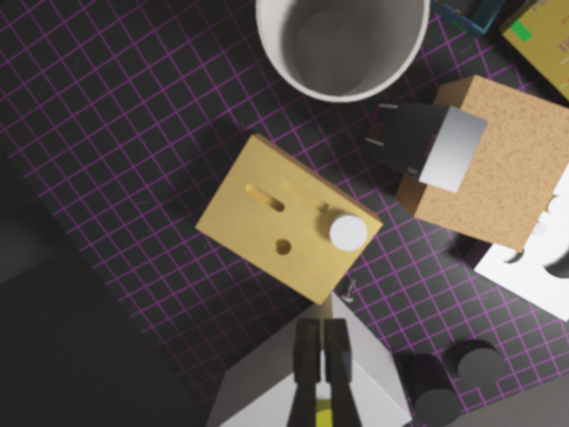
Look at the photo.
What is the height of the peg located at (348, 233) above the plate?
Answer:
1.1 centimetres
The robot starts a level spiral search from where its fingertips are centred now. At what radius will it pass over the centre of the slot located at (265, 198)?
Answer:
5.1 centimetres
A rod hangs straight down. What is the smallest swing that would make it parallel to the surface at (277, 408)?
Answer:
90°
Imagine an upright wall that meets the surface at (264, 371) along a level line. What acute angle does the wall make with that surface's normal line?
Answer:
90°
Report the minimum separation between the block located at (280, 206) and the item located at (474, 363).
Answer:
14.7 centimetres
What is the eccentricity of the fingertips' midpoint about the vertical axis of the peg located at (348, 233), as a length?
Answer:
2.1 centimetres
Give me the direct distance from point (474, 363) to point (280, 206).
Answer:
23.6 centimetres
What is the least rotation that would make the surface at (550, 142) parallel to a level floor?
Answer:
0°
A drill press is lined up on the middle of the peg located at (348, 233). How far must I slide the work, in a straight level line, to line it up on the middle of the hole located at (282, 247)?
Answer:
5.4 centimetres
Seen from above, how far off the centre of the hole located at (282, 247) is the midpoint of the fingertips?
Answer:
3.3 centimetres
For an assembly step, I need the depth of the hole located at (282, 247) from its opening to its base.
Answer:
1.4 centimetres
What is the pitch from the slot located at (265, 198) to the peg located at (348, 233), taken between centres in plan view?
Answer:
6.9 centimetres
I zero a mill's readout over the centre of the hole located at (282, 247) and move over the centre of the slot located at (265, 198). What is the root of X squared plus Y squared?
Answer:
4.2 centimetres
